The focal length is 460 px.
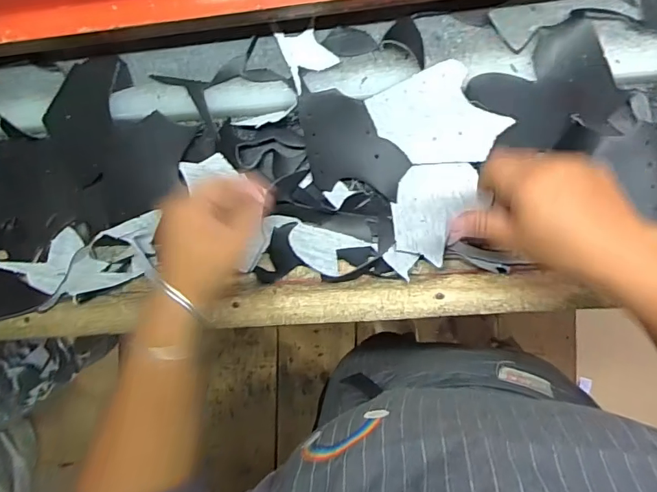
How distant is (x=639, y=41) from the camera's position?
0.44 metres

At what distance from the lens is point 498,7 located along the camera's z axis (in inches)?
18.18

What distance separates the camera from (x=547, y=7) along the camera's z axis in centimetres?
45.7

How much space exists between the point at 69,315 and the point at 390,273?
1.096 ft

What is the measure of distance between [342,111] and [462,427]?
329mm

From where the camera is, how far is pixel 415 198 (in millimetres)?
480

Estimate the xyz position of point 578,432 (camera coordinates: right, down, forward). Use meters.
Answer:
(0.142, 0.106, 0.262)

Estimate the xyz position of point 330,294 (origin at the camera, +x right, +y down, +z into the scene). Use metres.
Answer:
(0.002, 0.048, 0.458)

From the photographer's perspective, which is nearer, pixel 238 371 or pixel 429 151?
pixel 429 151

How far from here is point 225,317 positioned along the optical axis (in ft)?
1.49

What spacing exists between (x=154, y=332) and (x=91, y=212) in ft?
0.76

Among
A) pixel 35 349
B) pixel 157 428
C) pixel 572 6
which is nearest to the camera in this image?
pixel 157 428

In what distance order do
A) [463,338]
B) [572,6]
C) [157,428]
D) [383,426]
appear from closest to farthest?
[383,426], [157,428], [572,6], [463,338]

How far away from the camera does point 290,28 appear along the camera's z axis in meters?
0.48

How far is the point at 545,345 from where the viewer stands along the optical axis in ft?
4.30

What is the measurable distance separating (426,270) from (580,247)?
0.18m

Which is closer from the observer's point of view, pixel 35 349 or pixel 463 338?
pixel 35 349

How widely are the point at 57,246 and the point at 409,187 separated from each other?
0.39 meters

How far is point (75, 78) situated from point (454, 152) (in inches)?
16.34

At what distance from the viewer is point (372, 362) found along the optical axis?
0.66 metres

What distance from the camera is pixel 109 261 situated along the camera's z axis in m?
0.50

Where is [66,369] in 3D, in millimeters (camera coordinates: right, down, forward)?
(-653, 308, 1152)

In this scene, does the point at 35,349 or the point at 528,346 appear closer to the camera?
the point at 35,349
